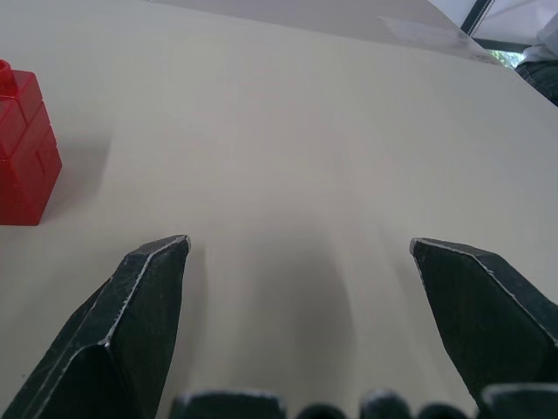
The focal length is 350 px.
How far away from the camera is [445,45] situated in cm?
35.3

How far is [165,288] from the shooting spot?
7.7 cm

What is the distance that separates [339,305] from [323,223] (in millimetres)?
35

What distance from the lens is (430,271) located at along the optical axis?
0.093 m

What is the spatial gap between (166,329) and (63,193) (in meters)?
0.073

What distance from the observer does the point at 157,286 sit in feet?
0.239

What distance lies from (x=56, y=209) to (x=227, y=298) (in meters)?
0.066

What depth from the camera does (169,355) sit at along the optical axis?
0.086 metres

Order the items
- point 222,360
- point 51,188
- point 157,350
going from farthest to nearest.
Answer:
point 51,188 → point 222,360 → point 157,350

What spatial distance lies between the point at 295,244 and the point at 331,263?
1.5cm

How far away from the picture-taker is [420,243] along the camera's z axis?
0.326 feet

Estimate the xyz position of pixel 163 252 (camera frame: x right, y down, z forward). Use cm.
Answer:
(-2.6, 1.0, 8.0)

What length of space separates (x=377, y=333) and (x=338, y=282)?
2.0 cm

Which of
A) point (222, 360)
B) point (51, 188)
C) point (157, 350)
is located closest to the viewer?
point (157, 350)

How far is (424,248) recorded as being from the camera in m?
0.097

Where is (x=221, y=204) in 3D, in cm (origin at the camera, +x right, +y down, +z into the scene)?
(-2.1, -0.2, 13.2)

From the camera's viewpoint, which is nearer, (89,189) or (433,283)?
(433,283)

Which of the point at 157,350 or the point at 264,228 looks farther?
the point at 264,228

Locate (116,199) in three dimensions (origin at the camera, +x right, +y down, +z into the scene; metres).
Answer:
(-0.058, -0.004, 0.124)

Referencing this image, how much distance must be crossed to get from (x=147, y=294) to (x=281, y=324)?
0.161ft

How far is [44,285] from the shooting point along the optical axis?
0.097 m

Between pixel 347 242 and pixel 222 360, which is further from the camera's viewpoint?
pixel 347 242

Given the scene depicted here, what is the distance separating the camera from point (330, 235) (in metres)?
0.134
